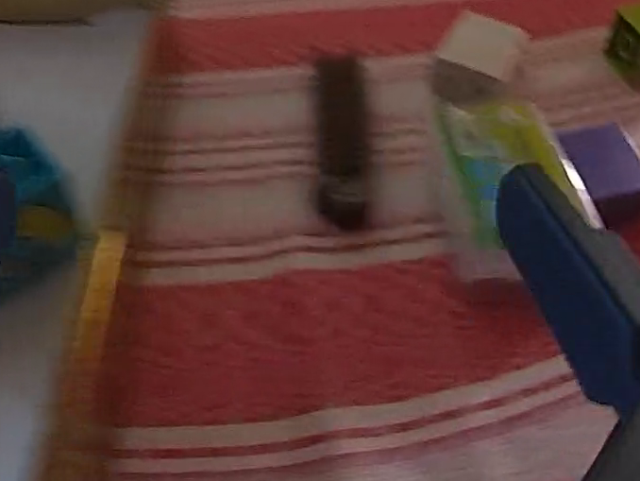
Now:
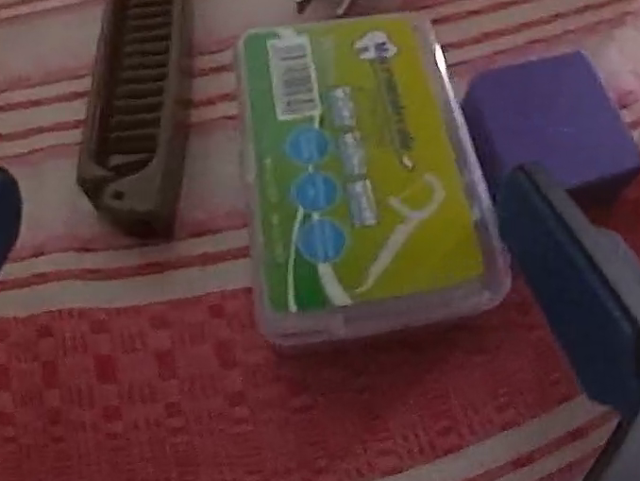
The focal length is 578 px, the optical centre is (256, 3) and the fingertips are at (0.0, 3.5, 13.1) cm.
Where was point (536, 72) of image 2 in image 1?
[587, 135]
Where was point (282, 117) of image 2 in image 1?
[463, 154]
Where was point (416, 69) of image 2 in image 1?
[536, 131]
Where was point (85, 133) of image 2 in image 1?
[308, 164]
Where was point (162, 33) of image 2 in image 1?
[355, 107]
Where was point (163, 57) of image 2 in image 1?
[358, 121]
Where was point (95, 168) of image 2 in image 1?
[331, 178]
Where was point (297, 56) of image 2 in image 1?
[464, 121]
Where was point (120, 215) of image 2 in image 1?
[341, 211]
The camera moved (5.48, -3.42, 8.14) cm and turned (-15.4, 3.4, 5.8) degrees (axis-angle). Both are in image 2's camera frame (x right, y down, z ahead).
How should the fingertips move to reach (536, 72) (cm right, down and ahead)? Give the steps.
In image 1: (587, 135)
Lens distortion: too large to triangulate
Depth by eye ≈ 13.7 cm
Right of the camera ≈ 7.3 cm
Down from the camera ≈ 1.8 cm
Offset = (right, down, depth) - fingertips = (7.3, 1.8, 13.7) - (0.0, 3.5, 13.1) = (7.3, -1.7, 0.6) cm
Would closing now pinch that exact spot? no
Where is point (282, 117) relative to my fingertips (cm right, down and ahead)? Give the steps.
In image 1: (463, 154)
Lens distortion: large, but it has little effect on this depth
Corrected for the turn = (463, 154) rotated by (15.4, -3.4, -5.8) degrees = (426, -25)
Disparity in x = 426 - 282 = 144 px
Pixels from centre = 426 - 256 = 170 px
Depth = (focal length * move right - pixels from centre * move ahead) / disparity = (578 * 5.48 - 170 * 8.14) / 144 = (3167.44 - 1383.8) / 144 = 1783.64 / 144 = 12.4 cm
Right of the camera = (x - centre x) * depth / focal length = (282 - 256) * 12.4 / 578 = 0.6 cm
Down from the camera = (y - centre y) * depth / focal length = (117 - 3) * 12.4 / 578 = 2.4 cm
Offset = (right, down, depth) - fingertips = (0.6, 2.4, 12.4) - (0.0, 3.5, 13.1) = (0.6, -1.1, -0.7) cm
Would closing now pinch that exact spot? maybe
